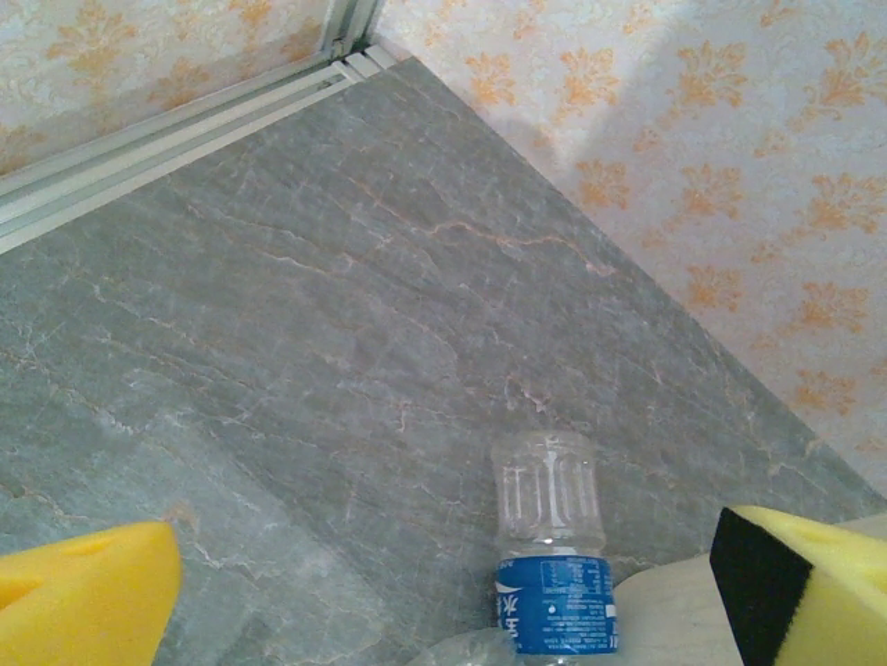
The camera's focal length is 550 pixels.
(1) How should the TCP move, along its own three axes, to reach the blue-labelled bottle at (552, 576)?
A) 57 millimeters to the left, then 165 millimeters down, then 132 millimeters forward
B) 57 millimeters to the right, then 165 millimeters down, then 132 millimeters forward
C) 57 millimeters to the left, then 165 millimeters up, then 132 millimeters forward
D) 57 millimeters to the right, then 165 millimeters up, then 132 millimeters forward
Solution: B
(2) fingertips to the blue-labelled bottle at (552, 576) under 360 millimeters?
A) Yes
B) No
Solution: A
